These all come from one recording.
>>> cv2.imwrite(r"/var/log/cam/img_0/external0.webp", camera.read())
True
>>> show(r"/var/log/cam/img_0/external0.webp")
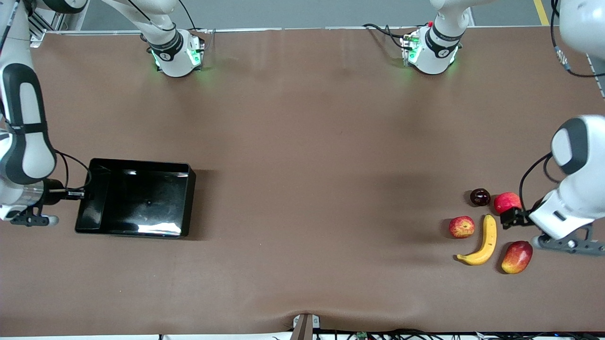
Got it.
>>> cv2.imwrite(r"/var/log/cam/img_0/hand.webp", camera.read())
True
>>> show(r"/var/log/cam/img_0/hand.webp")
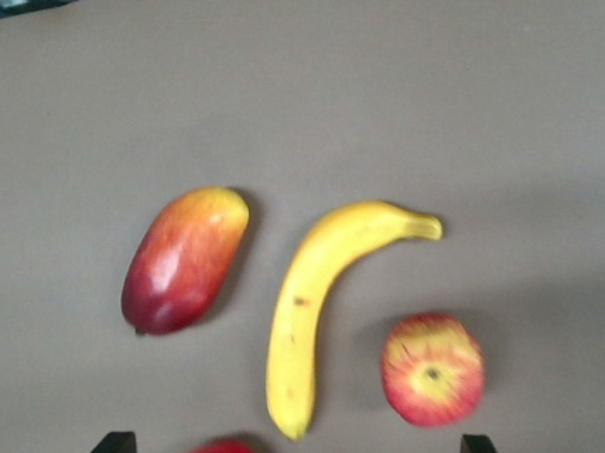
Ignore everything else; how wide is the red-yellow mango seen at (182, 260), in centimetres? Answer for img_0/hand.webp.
6.2 centimetres
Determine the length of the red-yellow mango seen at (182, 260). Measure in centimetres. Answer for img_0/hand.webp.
11.6 centimetres
